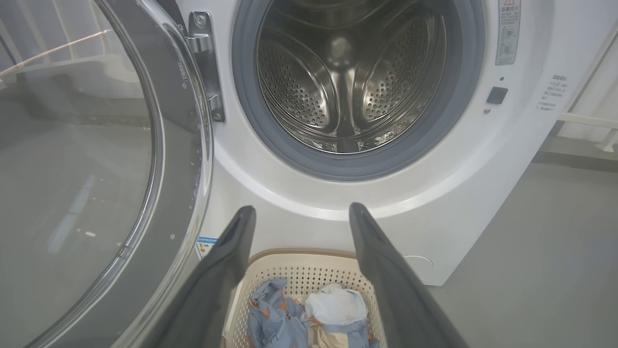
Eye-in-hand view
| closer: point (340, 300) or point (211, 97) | Point (211, 97). |
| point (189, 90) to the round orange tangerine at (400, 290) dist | Not in the image. |
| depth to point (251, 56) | 12 inches. |
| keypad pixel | Not in the image. |
